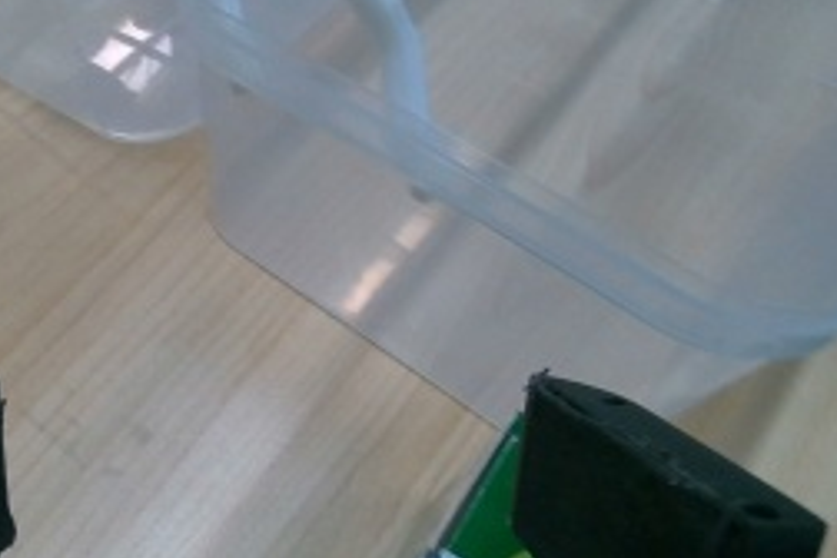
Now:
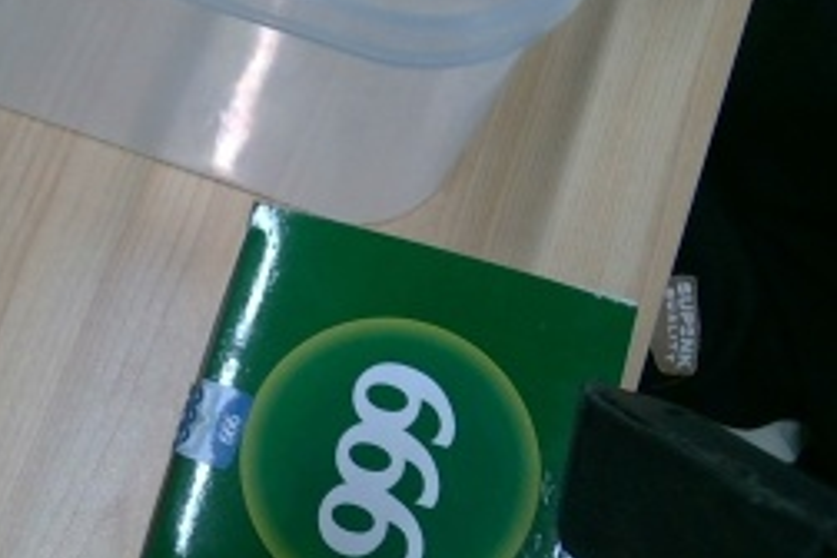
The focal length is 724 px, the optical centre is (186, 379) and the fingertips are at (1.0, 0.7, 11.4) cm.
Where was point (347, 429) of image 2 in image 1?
out of view
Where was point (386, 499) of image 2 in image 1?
out of view
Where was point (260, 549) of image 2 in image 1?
out of view
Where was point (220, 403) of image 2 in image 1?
out of view
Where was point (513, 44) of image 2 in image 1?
[763, 352]
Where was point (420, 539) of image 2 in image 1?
out of view
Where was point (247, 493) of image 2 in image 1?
out of view
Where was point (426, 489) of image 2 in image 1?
out of view
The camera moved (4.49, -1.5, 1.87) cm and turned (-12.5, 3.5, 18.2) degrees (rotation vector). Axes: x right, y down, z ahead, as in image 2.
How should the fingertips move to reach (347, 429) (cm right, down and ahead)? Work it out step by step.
In image 1: out of view, so can't triangulate
Depth by eye ≈ 13.5 cm
Right of the camera = (x - centre x) * depth / focal length = (347 - 186) * 13.5 / 724 = 3.0 cm
Down from the camera = (y - centre y) * depth / focal length = (429 - 379) * 13.5 / 724 = 0.9 cm
From the fingertips = (right, down, depth) - fingertips = (3.0, 0.9, 13.5) - (1.0, 0.7, 11.4) = (2.0, 0.2, 2.1) cm
Between the fingers? no
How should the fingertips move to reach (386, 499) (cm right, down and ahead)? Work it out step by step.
In image 1: out of view, so can't triangulate
Depth by eye ≈ 13.2 cm
Right of the camera = (x - centre x) * depth / focal length = (386 - 186) * 13.2 / 724 = 3.6 cm
Down from the camera = (y - centre y) * depth / focal length = (499 - 379) * 13.2 / 724 = 2.2 cm
From the fingertips = (right, down, depth) - fingertips = (3.6, 2.2, 13.2) - (1.0, 0.7, 11.4) = (2.6, 1.5, 1.8) cm
Between the fingers? no
